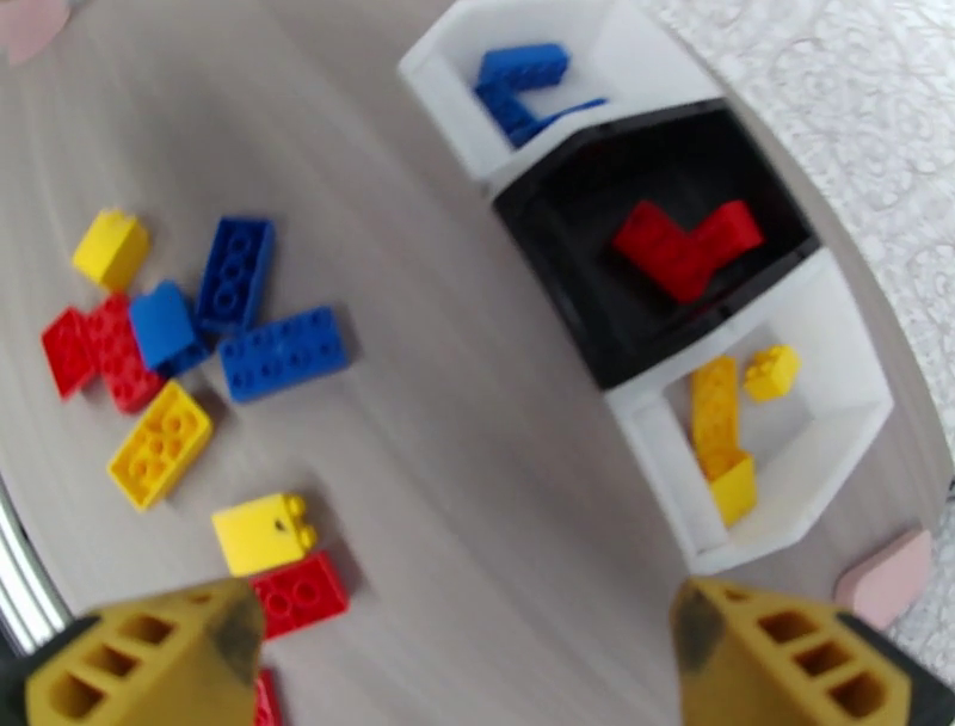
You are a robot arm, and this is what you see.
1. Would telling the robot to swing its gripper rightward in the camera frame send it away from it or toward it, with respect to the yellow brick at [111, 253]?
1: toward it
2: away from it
2
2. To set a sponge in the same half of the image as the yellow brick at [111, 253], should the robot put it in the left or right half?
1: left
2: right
1
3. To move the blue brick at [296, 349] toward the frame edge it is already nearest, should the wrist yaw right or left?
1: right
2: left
1
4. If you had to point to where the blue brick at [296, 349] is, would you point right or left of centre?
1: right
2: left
2
